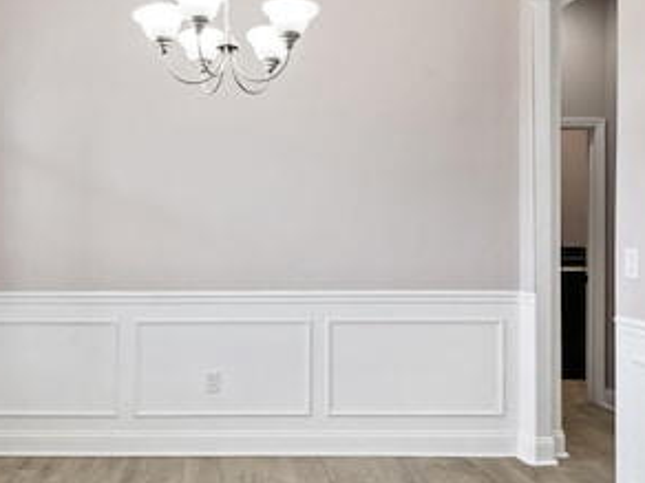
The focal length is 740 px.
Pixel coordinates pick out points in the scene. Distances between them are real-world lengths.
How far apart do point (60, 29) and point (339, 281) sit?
2.03 metres

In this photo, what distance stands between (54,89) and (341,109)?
1551 mm

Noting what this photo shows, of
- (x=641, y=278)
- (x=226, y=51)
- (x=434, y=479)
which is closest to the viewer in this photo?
(x=226, y=51)

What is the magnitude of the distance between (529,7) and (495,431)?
2.26m

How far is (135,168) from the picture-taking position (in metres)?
3.87

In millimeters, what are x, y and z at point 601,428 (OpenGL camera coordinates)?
(1659, -1137, -4773)

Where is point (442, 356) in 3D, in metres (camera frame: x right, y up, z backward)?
(0.63, -0.62, -4.14)

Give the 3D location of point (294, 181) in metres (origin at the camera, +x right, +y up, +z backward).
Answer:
(-0.16, 0.32, -3.99)

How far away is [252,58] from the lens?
3.89m

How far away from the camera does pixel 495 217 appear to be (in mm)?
4166

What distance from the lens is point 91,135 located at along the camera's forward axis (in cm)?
383

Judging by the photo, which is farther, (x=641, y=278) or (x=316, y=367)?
(x=316, y=367)

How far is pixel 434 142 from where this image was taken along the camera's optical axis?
4.10m

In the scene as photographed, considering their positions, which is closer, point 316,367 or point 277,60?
point 277,60

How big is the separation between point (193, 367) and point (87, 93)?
159cm

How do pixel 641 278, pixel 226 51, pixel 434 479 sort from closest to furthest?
1. pixel 226 51
2. pixel 641 278
3. pixel 434 479

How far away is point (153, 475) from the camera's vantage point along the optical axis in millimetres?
3588

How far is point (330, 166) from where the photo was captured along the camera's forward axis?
13.2 feet

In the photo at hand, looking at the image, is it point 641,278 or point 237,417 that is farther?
point 237,417

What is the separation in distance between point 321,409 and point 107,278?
1360 mm

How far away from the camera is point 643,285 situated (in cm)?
307

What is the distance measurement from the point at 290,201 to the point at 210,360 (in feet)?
3.17

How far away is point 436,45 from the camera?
4082mm
